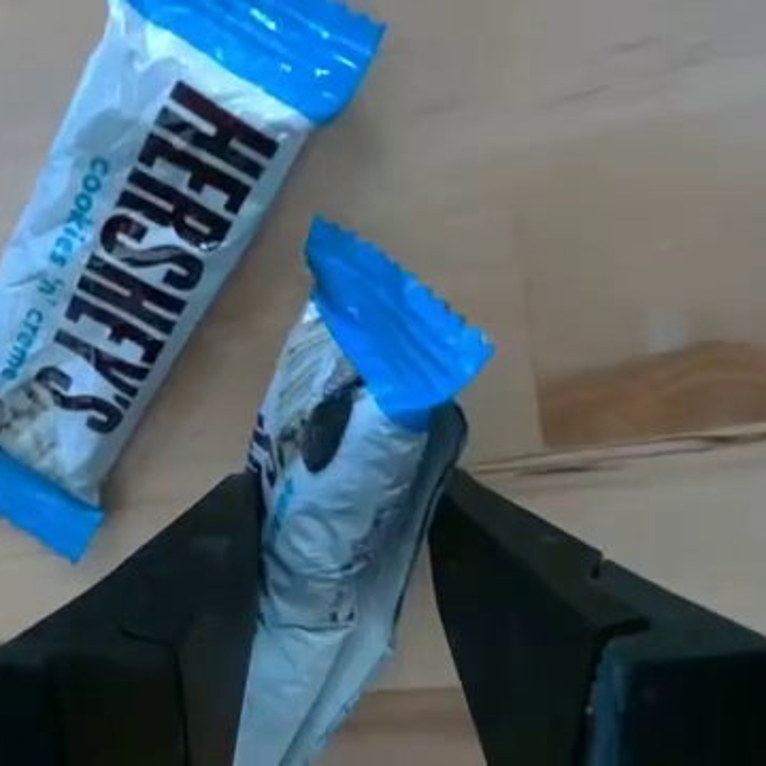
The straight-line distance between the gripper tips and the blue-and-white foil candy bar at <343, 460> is 1.0in.
